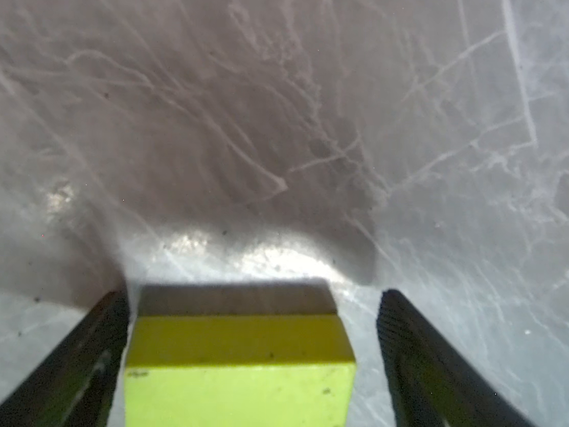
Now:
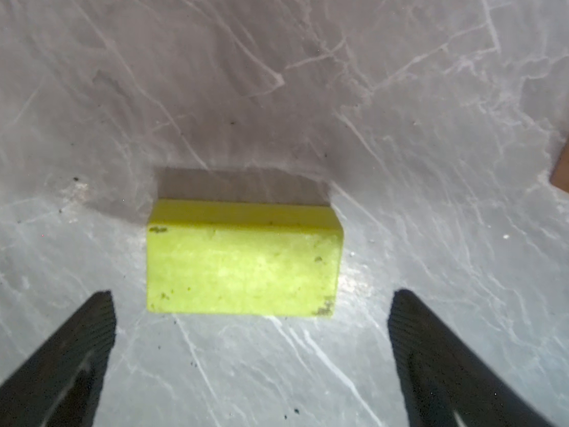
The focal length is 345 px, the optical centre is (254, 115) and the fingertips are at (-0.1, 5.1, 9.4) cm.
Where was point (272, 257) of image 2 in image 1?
[273, 392]
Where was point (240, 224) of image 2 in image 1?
[236, 360]
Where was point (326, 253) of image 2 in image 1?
[335, 385]
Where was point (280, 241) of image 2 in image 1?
[283, 375]
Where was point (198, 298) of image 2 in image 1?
out of view
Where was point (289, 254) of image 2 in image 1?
[292, 389]
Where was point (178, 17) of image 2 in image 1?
[157, 118]
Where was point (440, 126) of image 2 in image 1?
[464, 226]
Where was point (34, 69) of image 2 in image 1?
out of view
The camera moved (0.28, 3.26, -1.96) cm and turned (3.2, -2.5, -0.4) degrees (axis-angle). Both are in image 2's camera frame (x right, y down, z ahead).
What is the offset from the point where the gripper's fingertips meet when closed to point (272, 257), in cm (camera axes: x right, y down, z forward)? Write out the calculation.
Same point in image 1: (273, 392)
Lens distortion: small
Without the rotation = (273, 392) rotated by (-3.2, 2.5, 0.4) degrees = (287, 426)
Parallax in y = 426 - 257 = 169 px
Pixels from centre = 426 - 115 = 311 px
Depth = (focal length * move down - pixels from centre * move ahead) / parallax = (345 * 3.26 - 311 * (-1.96)) / 169 = (1124.7 - (-609.56)) / 169 = 1734.26 / 169 = 10.3 cm
Right of the camera ≈ 0.6 cm
Down from the camera ≈ 3.9 cm
Offset = (right, down, depth) - fingertips = (0.6, 3.9, 10.3) - (-0.1, 5.1, 9.4) = (0.7, -1.2, 0.9) cm
Between the fingers? maybe
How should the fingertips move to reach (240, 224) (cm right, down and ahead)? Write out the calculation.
Same point in image 1: (236, 360)
Lens distortion: small
Without the rotation = (236, 360) rotated by (-3.2, 2.5, 0.4) degrees = (249, 390)
Parallax in y = 390 - 224 = 166 px
Pixels from centre = 390 - 115 = 275 px
Depth = (focal length * move down - pixels from centre * move ahead) / parallax = (345 * 3.26 - 275 * (-1.96)) / 166 = (1124.7 - (-539)) / 166 = 1663.7 / 166 = 10.0 cm
Right of the camera ≈ -0.4 cm
Down from the camera ≈ 3.0 cm
Offset = (right, down, depth) - fingertips = (-0.4, 3.0, 10.0) - (-0.1, 5.1, 9.4) = (-0.3, -2.1, 0.6) cm
Between the fingers? maybe
